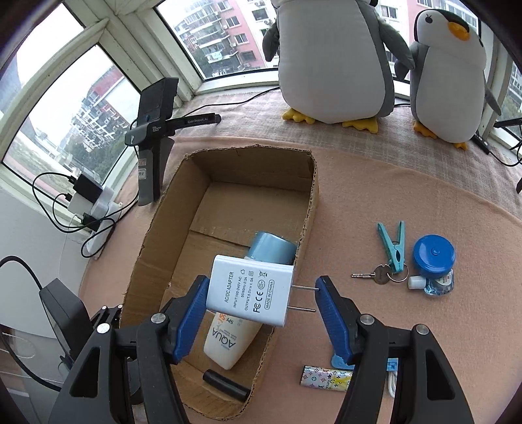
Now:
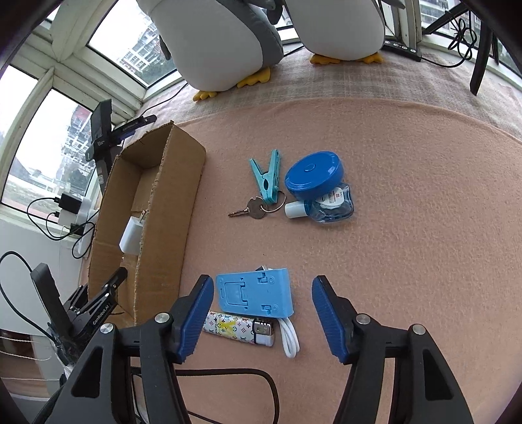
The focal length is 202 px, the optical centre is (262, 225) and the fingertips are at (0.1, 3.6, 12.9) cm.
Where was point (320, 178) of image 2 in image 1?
[445, 264]
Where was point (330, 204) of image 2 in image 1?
[442, 284]
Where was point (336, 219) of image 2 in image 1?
[440, 294]
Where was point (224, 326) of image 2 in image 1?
[339, 381]
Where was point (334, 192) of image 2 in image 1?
[447, 274]
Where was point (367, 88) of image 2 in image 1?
[458, 176]
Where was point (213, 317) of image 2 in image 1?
[326, 374]
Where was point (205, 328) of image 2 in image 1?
[310, 384]
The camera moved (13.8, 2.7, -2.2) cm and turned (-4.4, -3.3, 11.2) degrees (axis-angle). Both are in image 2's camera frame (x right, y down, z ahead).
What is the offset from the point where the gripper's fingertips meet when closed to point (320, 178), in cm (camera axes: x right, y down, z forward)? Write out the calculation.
In image 1: (445, 264)
Lens distortion: too large to triangulate
Estimated depth ≈ 13.9 cm
Right of the camera ≈ 4.2 cm
Down from the camera ≈ -3.5 cm
Offset = (right, down, depth) - fingertips = (4.2, -3.5, 13.9) - (0.1, 3.6, 12.9) = (4.1, -7.1, 1.0) cm
Between the fingers? no
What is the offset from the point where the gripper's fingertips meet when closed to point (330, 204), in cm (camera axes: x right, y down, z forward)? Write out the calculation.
In image 1: (442, 284)
Lens distortion: too large to triangulate
Estimated depth ≈ 14.3 cm
Right of the camera ≈ 5.0 cm
Down from the camera ≈ -1.6 cm
Offset = (right, down, depth) - fingertips = (5.0, -1.6, 14.3) - (0.1, 3.6, 12.9) = (4.9, -5.2, 1.4) cm
Between the fingers? no
